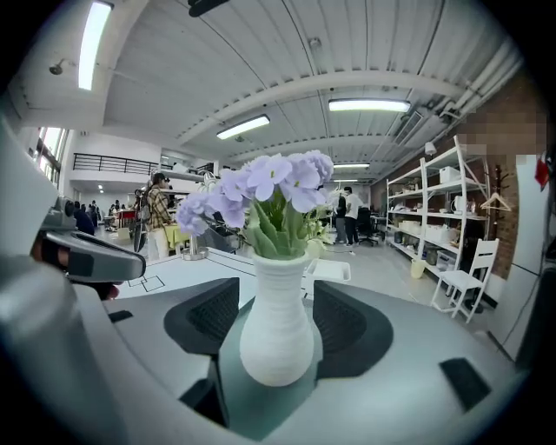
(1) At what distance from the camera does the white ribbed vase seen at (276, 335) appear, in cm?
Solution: Its depth is about 11.6 cm.
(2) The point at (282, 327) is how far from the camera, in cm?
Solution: Maybe 11.9 cm.
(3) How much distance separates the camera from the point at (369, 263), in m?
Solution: It's roughly 2.147 m from the lens.
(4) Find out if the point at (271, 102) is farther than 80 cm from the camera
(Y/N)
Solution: Y
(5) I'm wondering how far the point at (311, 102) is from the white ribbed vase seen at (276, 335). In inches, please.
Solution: Estimated: 109.5 in.
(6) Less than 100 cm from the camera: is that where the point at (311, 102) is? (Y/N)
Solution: N
